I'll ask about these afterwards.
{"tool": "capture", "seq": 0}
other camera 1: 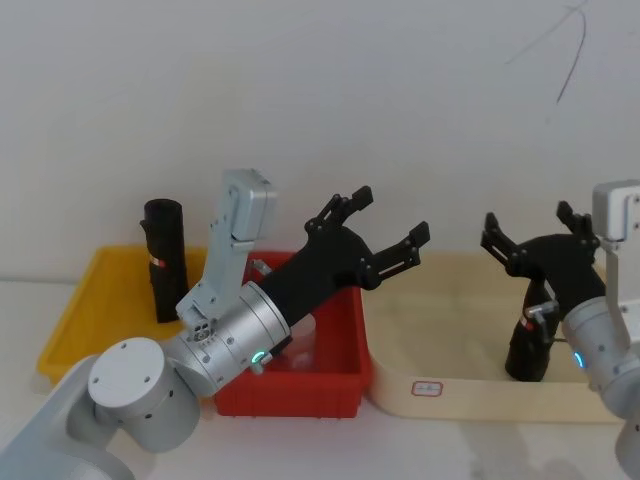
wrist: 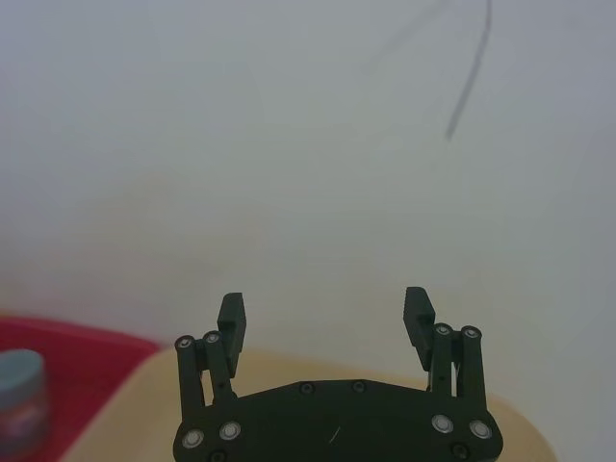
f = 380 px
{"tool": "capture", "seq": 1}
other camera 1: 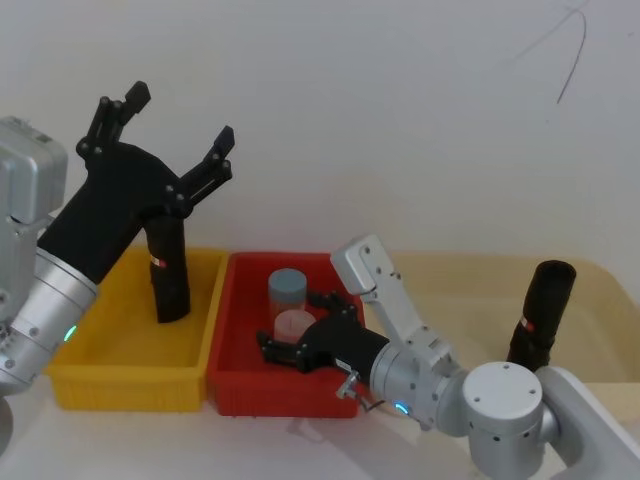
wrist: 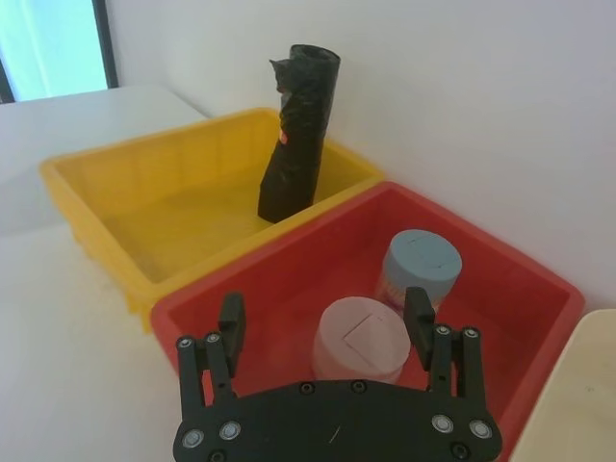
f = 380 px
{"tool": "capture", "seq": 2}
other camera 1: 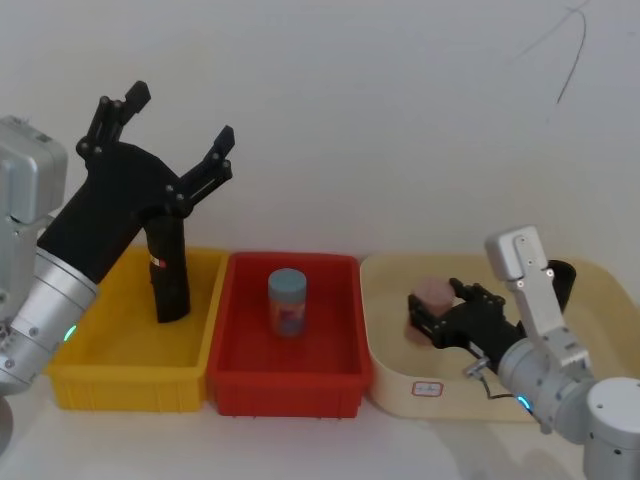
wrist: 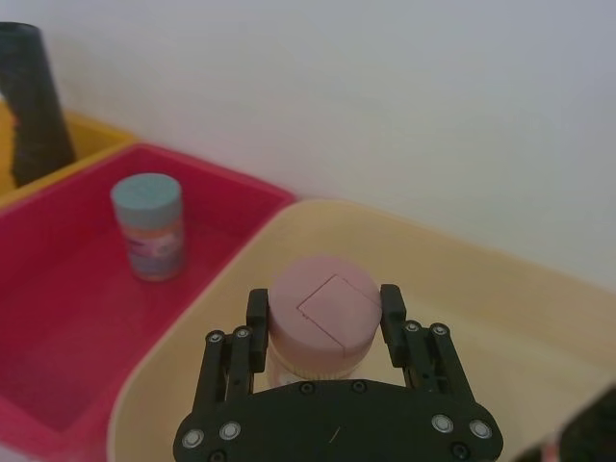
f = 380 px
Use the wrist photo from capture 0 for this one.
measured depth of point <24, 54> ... 29.4 centimetres.
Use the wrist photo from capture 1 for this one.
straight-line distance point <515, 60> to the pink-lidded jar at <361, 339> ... 20.6 centimetres.
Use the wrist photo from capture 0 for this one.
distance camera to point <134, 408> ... 32.2 centimetres.
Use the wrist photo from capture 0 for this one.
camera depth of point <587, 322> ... 27.2 centimetres.
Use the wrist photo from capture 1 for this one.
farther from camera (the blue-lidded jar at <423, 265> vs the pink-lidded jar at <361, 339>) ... The blue-lidded jar.
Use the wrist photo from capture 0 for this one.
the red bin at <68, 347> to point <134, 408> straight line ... 10.7 centimetres.
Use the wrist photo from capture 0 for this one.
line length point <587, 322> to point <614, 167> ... 11.5 centimetres.
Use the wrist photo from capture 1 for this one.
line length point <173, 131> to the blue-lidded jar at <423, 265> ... 25.6 centimetres.
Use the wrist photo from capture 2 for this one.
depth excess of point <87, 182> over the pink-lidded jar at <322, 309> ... 15.5 centimetres.
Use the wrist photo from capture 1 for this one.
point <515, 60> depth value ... 24.5 centimetres.
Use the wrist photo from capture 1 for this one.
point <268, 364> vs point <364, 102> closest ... Point <268, 364>.
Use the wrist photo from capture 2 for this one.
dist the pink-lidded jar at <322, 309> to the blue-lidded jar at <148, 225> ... 17.0 centimetres.
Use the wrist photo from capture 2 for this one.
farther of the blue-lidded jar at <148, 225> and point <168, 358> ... The blue-lidded jar at <148, 225>.
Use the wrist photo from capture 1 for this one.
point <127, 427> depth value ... 22.9 centimetres.
